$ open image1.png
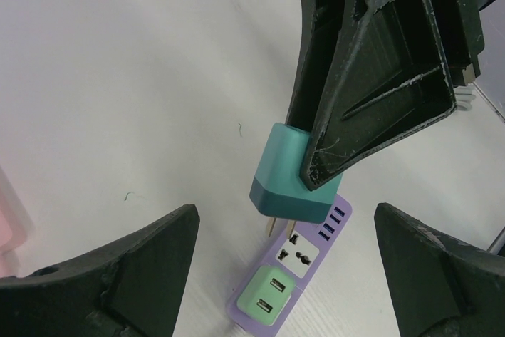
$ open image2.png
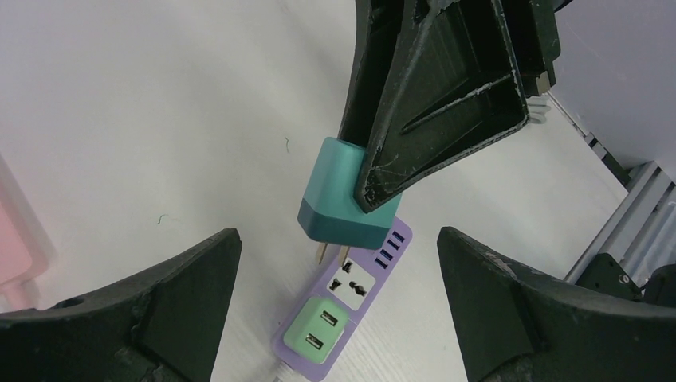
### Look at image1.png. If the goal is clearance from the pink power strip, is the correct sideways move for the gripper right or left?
right

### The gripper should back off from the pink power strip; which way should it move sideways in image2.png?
right

